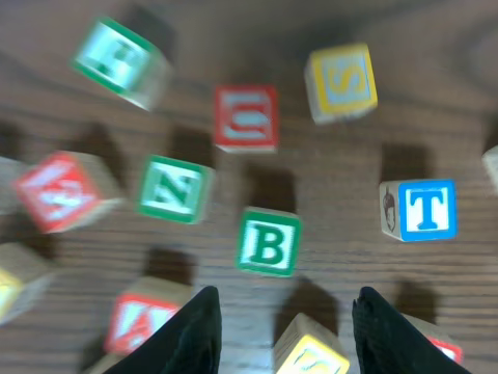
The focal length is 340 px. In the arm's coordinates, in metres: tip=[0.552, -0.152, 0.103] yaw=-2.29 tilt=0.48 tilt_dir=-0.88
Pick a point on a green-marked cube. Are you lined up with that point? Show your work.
Green-marked cube: pixel (272, 228)
Spot straight below the gripper: (270, 256)
Error right in the picture ≈ 0.002 m
Error up in the picture ≈ 0.015 m
Picture right, in the arm's axes = (cos(yaw), sin(yaw)) = (cos(-2.29), sin(-2.29)) = (-0.659, -0.752)
Picture up, in the arm's axes = (-sin(yaw), cos(yaw)) = (0.752, -0.659)
Move = error right × picture right + error up × picture up = 0.002 × (-0.659, -0.752) + 0.015 × (0.752, -0.659) = (0.010, -0.011) m
Target = tip + move = (0.552, -0.152) + (0.010, -0.011) = (0.562, -0.163) m
Length of the move = √(0.010² + (-0.011)²) = 0.015 m
Lined up (within 0.02 m)? 0.015 < 0.02, so yes
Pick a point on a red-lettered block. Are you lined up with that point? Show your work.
Red-lettered block: pixel (246, 103)
Spot straight below the gripper: (270, 256)
Error right in the picture ≈ -0.013 m
Error up in the picture ≈ 0.077 m
Picture right, in the arm's axes = (cos(yaw), sin(yaw)) = (cos(-2.29), sin(-2.29)) = (-0.659, -0.752)
Picture up, in the arm's axes = (-sin(yaw), cos(yaw)) = (0.752, -0.659)
Move = error right × picture right + error up × picture up = -0.013 × (-0.659, -0.752) + 0.077 × (0.752, -0.659) = (0.066, -0.041) m
Target = tip + move = (0.552, -0.152) + (0.066, -0.041) = (0.618, -0.193) m
Length of the move = √(0.066² + (-0.041)²) = 0.078 m
Lined up (within 0.02 m)? 0.078 ≥ 0.02, so no
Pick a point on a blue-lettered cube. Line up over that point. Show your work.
Blue-lettered cube: pixel (417, 202)
Spot straight below the gripper: (270, 256)
Error right in the picture ≈ 0.076 m
Error up in the picture ≈ 0.028 m
Picture right, in the arm's axes = (cos(yaw), sin(yaw)) = (cos(-2.29), sin(-2.29)) = (-0.659, -0.752)
Picture up, in the arm's axes = (-sin(yaw), cos(yaw)) = (0.752, -0.659)
Move = error right × picture right + error up × picture up = 0.076 × (-0.659, -0.752) + 0.028 × (0.752, -0.659) = (-0.029, -0.076) m
Target = tip + move = (0.552, -0.152) + (-0.029, -0.076) = (0.523, -0.228) m
Length of the move = √((-0.029)² + (-0.076)²) = 0.081 m
Lined up already (within 0.02 m)? 0.081 ≥ 0.02, so no
